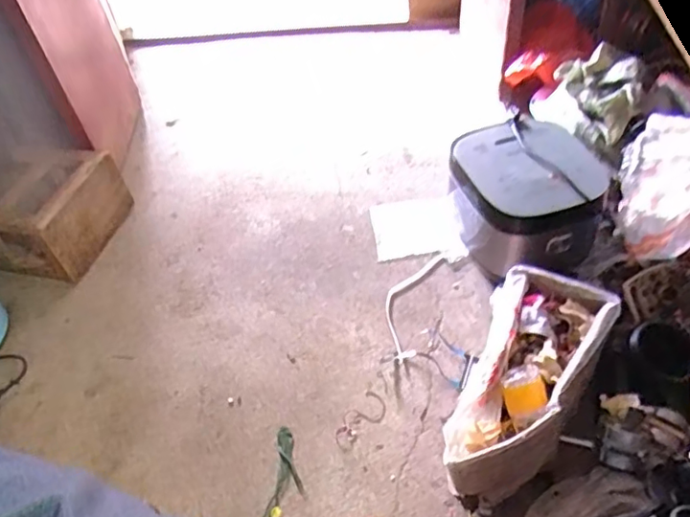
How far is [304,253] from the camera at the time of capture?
1390 mm

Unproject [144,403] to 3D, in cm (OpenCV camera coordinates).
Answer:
(-39.1, 28.3, 114.2)

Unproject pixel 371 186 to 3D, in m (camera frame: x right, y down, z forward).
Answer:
(0.070, -0.193, 1.561)

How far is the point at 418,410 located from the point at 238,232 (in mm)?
637

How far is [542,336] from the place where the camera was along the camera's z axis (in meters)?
0.973

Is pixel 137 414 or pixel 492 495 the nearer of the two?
pixel 492 495

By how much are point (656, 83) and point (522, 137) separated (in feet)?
1.214

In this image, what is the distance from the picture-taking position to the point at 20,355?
1238 mm

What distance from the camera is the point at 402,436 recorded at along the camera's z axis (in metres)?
1.053

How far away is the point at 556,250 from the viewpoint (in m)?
1.154

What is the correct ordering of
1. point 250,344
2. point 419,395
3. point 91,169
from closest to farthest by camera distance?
1. point 419,395
2. point 250,344
3. point 91,169

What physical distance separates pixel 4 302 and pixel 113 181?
0.375 meters

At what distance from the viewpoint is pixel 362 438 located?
1.059 metres

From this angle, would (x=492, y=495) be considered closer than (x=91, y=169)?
Yes

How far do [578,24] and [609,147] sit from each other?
55.2 centimetres

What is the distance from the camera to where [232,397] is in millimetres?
1130

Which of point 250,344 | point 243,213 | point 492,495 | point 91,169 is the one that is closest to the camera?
point 492,495

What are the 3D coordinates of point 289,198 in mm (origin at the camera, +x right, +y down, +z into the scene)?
(-144, -156, 1530)

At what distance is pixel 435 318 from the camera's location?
1.227m

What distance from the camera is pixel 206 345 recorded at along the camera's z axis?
48.27 inches

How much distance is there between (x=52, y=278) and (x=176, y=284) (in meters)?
0.303

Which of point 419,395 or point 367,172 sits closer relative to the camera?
point 419,395

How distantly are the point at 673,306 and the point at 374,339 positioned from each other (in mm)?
573
